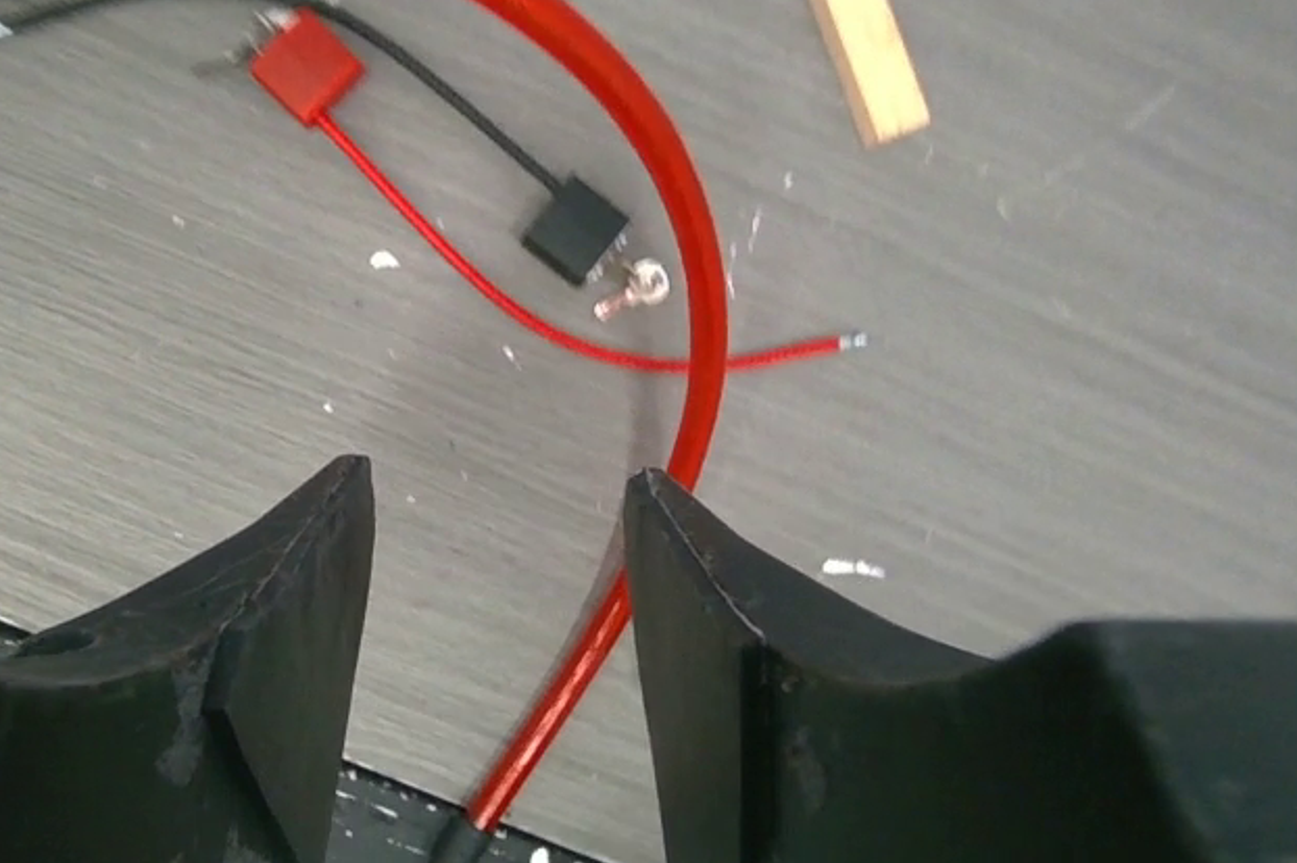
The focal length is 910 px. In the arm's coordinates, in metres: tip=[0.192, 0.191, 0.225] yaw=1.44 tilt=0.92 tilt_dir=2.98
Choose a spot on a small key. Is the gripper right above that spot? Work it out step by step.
Small key: at (649, 278)
Spot straight below the gripper: (489, 444)
Error right in the picture ≈ 0.065 m
Error up in the picture ≈ 0.067 m
Picture right, in the arm's axes = (cos(yaw), sin(yaw)) = (cos(1.44), sin(1.44)) = (0.130, 0.991)
Picture up, in the arm's axes = (-sin(yaw), cos(yaw)) = (-0.991, 0.130)
Move = error right × picture right + error up × picture up = 0.065 × (0.130, 0.991) + 0.067 × (-0.991, 0.130) = (-0.058, 0.073) m
New position = tip + move = (0.192, 0.191) + (-0.058, 0.073) = (0.134, 0.264) m
Length of the move = √((-0.058)² + 0.073²) = 0.093 m
Lined up (within 0.02 m)? 0.093 ≥ 0.02, so no
